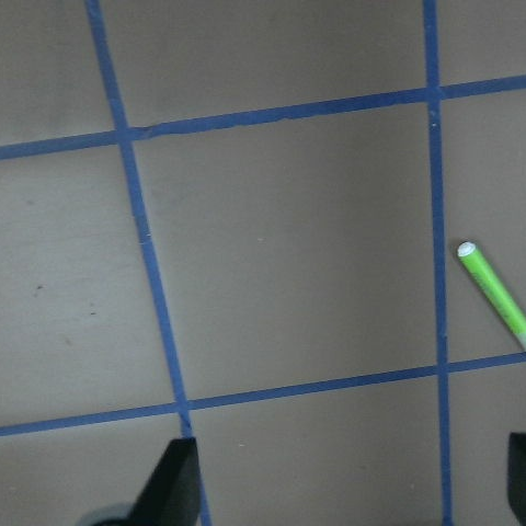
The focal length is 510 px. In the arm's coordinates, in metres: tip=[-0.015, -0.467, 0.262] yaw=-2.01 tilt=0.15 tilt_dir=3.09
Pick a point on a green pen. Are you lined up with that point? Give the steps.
Green pen: at (471, 258)
Spot straight below the gripper: (308, 252)
Error right in the picture ≈ 0.134 m
Error up in the picture ≈ -0.007 m
Picture right, in the arm's axes = (cos(yaw), sin(yaw)) = (cos(-2.01), sin(-2.01)) = (-0.425, -0.905)
Picture up, in the arm's axes = (-sin(yaw), cos(yaw)) = (0.905, -0.425)
Move = error right · picture right + error up · picture up = 0.134 · (-0.425, -0.905) + (-0.007) · (0.905, -0.425) = (-0.063, -0.118) m
Target = tip + move = (-0.015, -0.467) + (-0.063, -0.118) = (-0.078, -0.585) m
Distance to move = √((-0.063)² + (-0.118)²) = 0.134 m
Lined up (within 0.02 m)? 0.134 ≥ 0.02, so no
